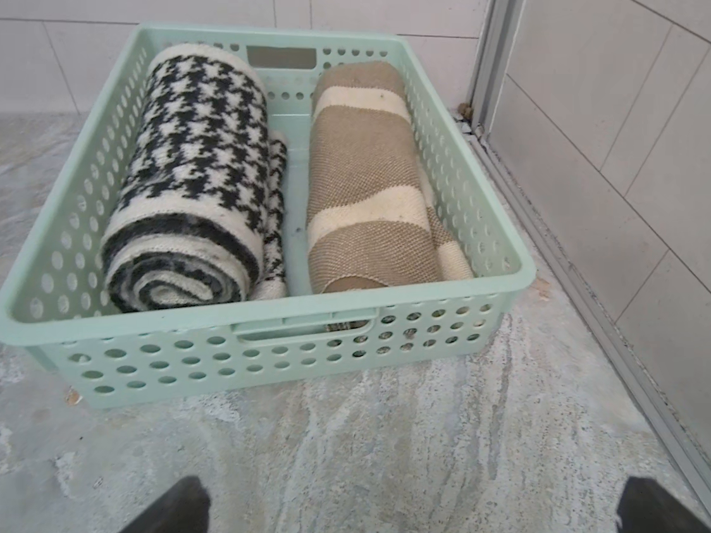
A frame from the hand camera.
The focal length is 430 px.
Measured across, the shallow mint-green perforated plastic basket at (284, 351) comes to 10.2 inches.
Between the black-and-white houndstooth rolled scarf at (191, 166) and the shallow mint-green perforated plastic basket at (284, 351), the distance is 5.1 inches.
